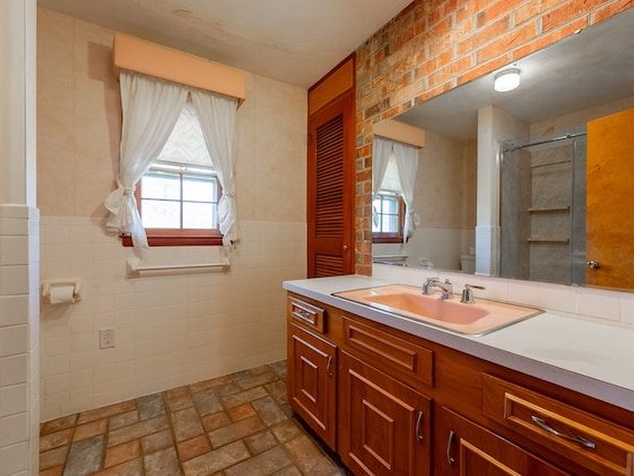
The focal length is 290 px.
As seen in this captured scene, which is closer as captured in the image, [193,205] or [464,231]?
[464,231]

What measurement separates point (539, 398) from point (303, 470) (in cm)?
119

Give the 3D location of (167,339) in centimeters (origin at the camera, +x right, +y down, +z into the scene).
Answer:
(-110, 75, 215)

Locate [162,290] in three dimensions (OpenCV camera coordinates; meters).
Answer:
(-1.13, 0.38, 2.12)

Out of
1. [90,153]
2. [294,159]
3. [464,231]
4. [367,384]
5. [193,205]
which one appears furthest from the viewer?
[294,159]

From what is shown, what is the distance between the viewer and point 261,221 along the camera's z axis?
99.4 inches

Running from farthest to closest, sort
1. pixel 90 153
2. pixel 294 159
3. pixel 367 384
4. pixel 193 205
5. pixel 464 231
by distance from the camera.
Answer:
pixel 294 159 → pixel 193 205 → pixel 90 153 → pixel 464 231 → pixel 367 384

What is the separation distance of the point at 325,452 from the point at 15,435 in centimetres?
134

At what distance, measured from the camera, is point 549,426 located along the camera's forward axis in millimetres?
700

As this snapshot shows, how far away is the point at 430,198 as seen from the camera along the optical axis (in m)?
1.70

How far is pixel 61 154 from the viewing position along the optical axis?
181cm

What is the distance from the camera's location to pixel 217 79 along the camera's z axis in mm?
2153

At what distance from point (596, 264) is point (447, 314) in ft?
1.91

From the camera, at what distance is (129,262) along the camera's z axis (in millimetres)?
1983

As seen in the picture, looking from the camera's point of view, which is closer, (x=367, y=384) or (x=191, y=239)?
(x=367, y=384)

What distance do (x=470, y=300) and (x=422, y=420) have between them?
577mm

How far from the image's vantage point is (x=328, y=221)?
8.14 feet

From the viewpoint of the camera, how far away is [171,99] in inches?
81.3

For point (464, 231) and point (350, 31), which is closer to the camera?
point (464, 231)

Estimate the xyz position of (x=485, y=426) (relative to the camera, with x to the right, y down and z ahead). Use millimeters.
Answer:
(484, 542, 839)

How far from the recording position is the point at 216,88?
215 centimetres

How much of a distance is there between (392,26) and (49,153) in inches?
89.9

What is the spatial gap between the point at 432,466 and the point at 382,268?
113cm
